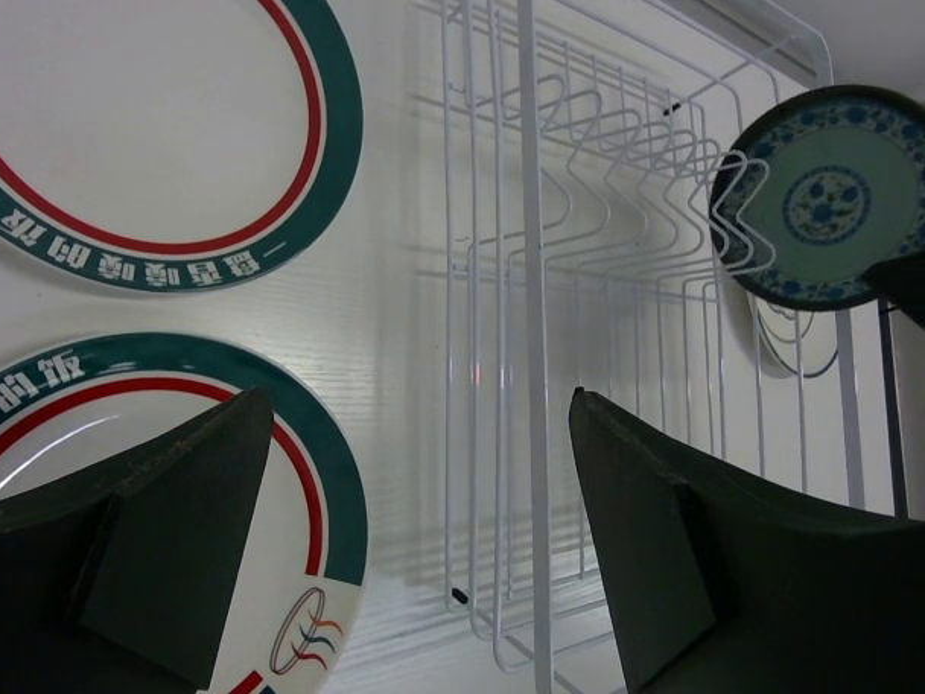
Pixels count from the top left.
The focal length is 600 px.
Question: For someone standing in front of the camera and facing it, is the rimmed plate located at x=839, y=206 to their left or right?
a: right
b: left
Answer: b

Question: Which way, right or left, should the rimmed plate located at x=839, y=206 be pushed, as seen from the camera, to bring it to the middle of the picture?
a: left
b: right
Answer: a

